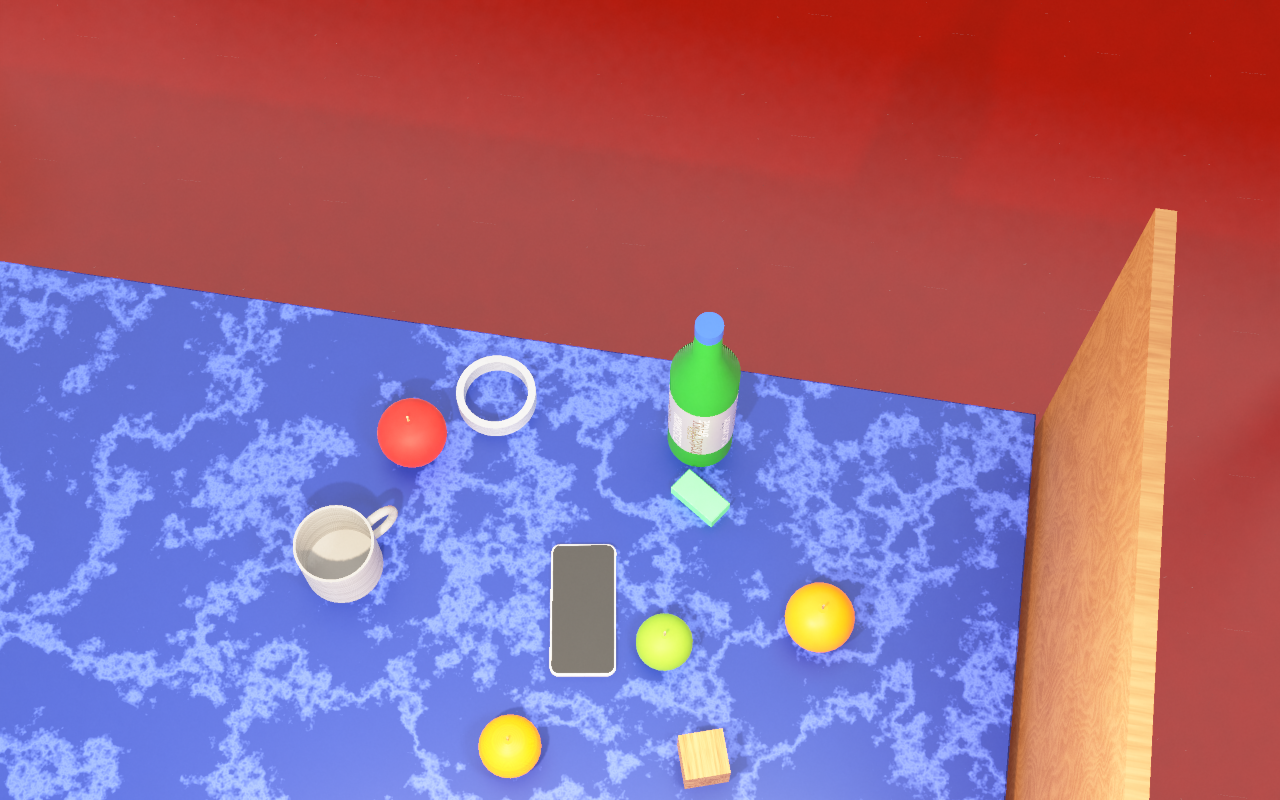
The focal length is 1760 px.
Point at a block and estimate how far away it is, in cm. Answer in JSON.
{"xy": [700, 498], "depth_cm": 201.6}
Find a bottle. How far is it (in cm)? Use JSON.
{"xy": [703, 395], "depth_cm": 187.3}
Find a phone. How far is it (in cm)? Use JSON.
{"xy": [583, 610], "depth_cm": 197.5}
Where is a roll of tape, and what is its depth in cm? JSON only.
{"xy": [496, 366], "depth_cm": 209.0}
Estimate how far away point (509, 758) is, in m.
1.860
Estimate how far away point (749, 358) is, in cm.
295.3
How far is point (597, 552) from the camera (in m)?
2.002
